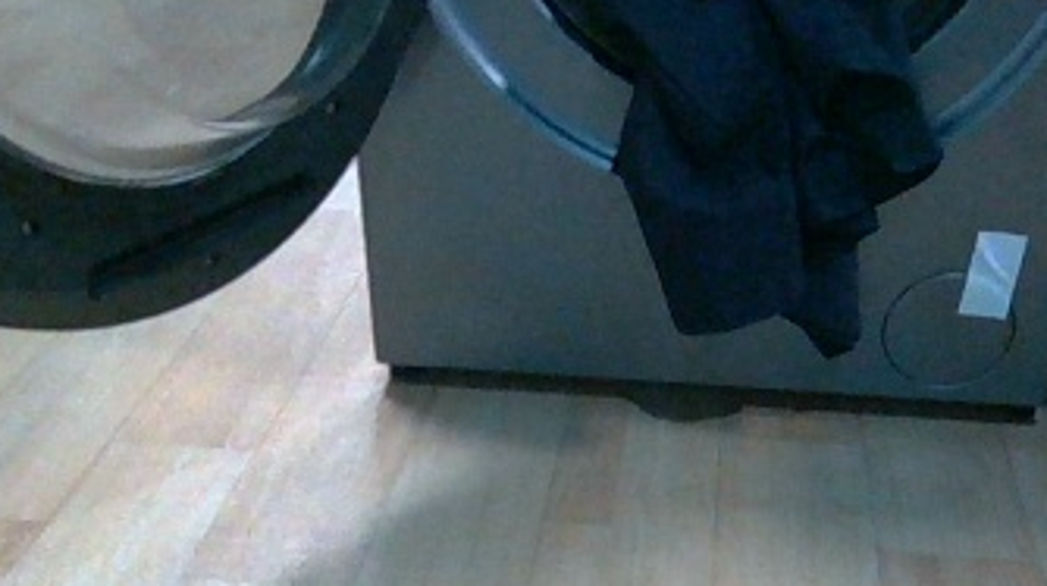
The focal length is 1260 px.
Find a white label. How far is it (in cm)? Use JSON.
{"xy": [1004, 252], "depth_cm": 106.7}
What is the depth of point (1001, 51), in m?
0.960
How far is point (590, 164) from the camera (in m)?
1.029
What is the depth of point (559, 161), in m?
1.029
